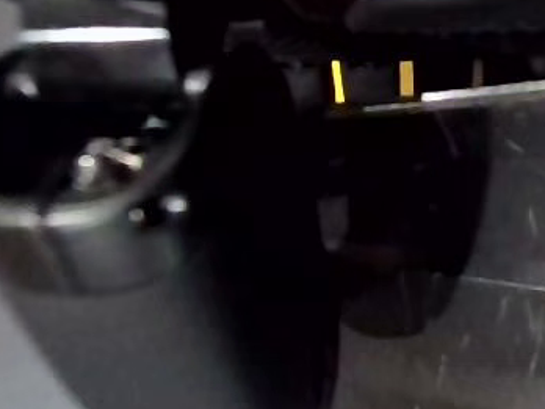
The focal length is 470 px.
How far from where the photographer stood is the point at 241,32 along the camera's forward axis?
0.178 feet

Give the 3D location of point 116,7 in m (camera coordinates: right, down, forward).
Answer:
(-0.015, -0.019, 0.048)

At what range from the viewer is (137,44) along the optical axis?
49 mm

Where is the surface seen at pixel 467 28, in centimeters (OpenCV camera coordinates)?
(2.1, -1.9, 4.8)

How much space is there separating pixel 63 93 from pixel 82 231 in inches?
0.61

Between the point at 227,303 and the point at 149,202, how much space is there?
17 mm

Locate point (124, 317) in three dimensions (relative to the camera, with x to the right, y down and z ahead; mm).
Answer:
(-16, 12, 59)

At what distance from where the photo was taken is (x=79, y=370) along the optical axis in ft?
0.226

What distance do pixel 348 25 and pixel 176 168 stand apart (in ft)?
0.076

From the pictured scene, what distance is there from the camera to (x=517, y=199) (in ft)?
0.293

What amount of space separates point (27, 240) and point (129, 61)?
2.0 centimetres

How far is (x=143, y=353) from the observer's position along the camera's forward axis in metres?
0.063

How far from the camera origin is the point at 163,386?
0.223ft

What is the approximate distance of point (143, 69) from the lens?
0.051m

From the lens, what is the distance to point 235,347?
0.064 meters

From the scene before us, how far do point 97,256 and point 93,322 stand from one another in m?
0.011

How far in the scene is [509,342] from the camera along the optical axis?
95 mm
